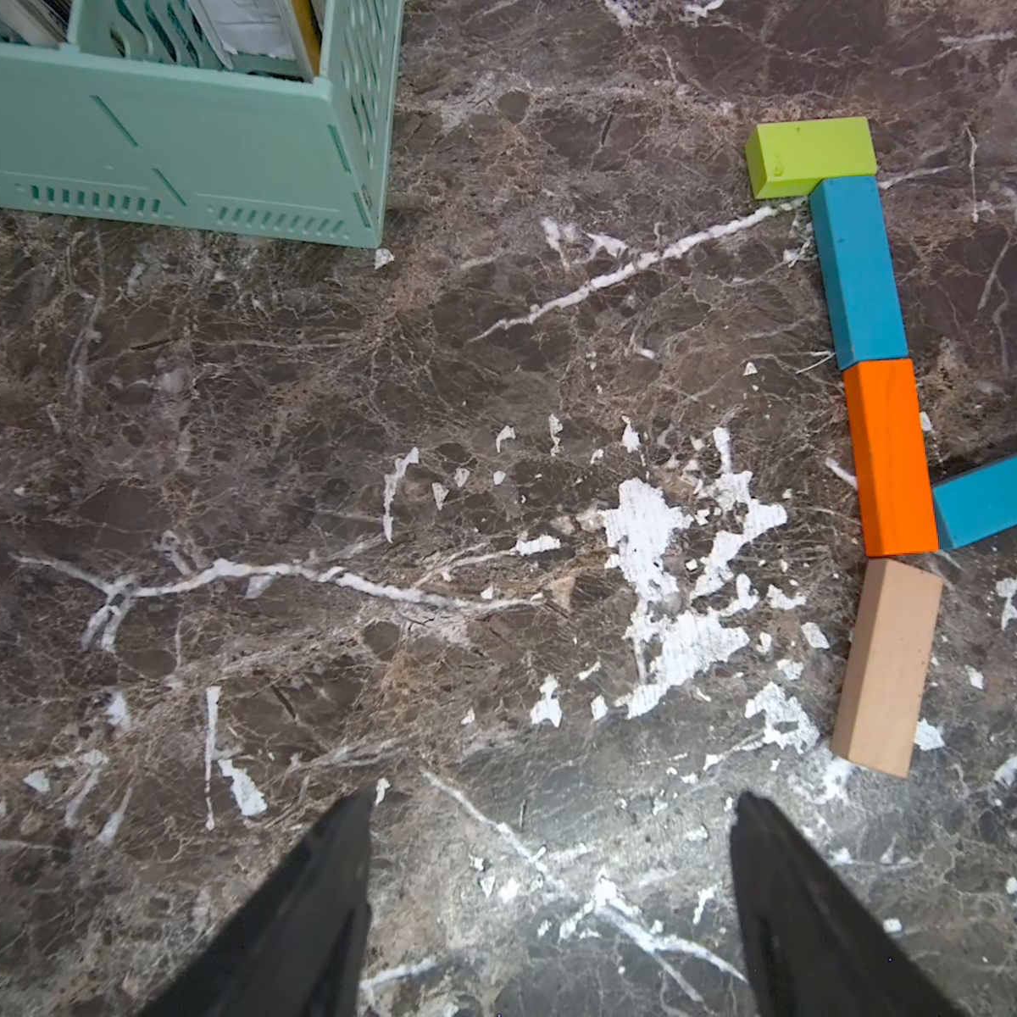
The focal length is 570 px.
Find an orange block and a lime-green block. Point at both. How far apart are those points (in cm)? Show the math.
Orange block: pixel (884, 404), depth ≈ 27.7 cm
Lime-green block: pixel (799, 153), depth ≈ 28.7 cm
Offset across the image ≈ 12.5 cm
Depth offset = 28.7 - 27.7 = 1.0 cm
Distance = √(offset across the image² + depth offset²) = √(12.5² + 1.0²) = 12.5 cm
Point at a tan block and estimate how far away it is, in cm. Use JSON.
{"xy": [889, 654], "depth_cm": 26.5}
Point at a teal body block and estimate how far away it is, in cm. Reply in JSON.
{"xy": [1008, 492], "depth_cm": 27.9}
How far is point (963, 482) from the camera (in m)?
0.278
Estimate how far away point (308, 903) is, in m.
0.071
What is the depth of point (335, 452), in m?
0.265
